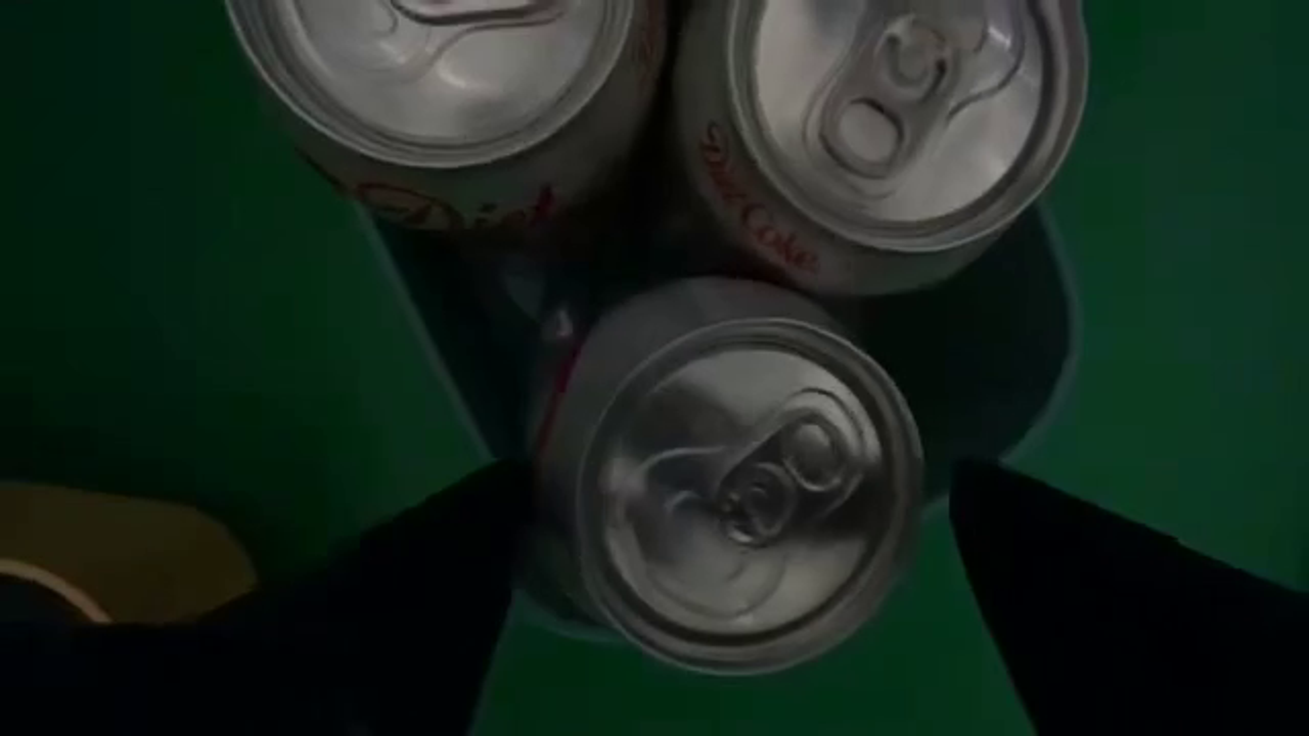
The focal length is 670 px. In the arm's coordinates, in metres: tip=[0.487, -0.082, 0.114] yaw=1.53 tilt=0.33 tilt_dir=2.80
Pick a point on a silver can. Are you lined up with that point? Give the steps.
Silver can: at (729, 452)
Going straight down, the gripper lands at: (718, 485)
Gap right in the image ≈ -0.001 m
Gap up in the image ≈ 0.008 m
Image right, in the arm's axes = (cos(yaw), sin(yaw)) = (cos(1.53), sin(1.53)) = (0.041, 0.999)
Image up, in the arm's axes = (-sin(yaw), cos(yaw)) = (-0.999, 0.041)
Move = gap right × image right + gap up × image up = -0.001 × (0.041, 0.999) + 0.008 × (-0.999, 0.041) = (-0.008, -0.001) m
Target = tip + move = (0.487, -0.082) + (-0.008, -0.001) = (0.479, -0.083) m
Length of the move = √((-0.008)² + (-0.001)²) = 0.008 m
Lined up (within 0.02 m)? 0.008 < 0.02, so yes
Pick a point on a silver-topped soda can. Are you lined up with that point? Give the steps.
Silver-topped soda can: at (880, 113)
Going straight down, the gripper lands at: (718, 485)
Gap right in the image ≈ 0.019 m
Gap up in the image ≈ 0.055 m
Image right, in the arm's axes = (cos(yaw), sin(yaw)) = (cos(1.53), sin(1.53)) = (0.041, 0.999)
Image up, in the arm's axes = (-sin(yaw), cos(yaw)) = (-0.999, 0.041)
Move = gap right × image right + gap up × image up = 0.019 × (0.041, 0.999) + 0.055 × (-0.999, 0.041) = (-0.054, 0.021) m
Target = tip + move = (0.487, -0.082) + (-0.054, 0.021) = (0.433, -0.061) m
Length of the move = √((-0.054)² + 0.021²) = 0.058 m
Lined up (within 0.02 m)? 0.058 ≥ 0.02, so no
